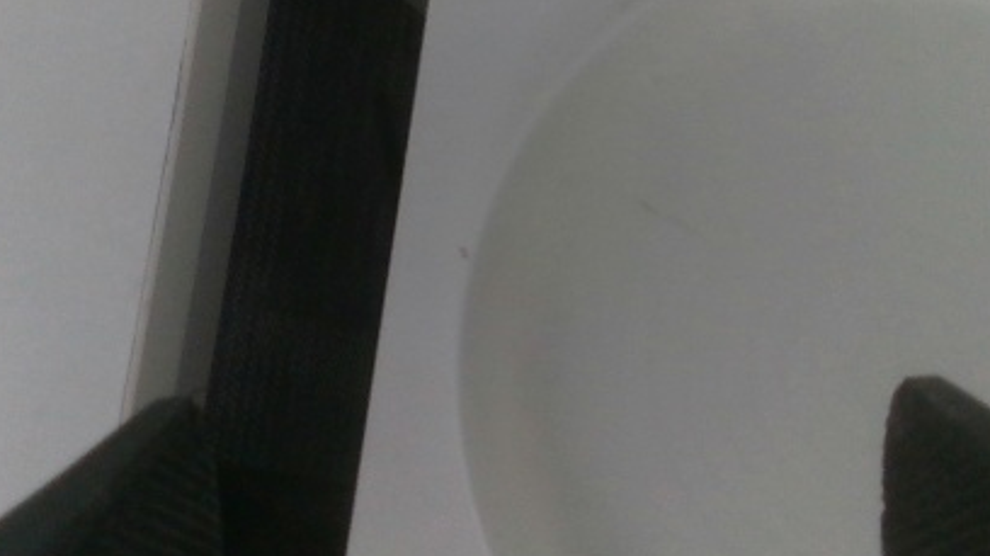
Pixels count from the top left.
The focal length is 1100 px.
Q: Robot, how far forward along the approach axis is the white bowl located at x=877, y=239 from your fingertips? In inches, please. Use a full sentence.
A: Counting only the direction the gripper points, the white bowl located at x=877, y=239 is ahead of the jaw tips by 4.9 inches.
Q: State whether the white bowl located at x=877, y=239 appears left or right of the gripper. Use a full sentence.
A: To bring the tool in line with the white bowl located at x=877, y=239, nudge it right.
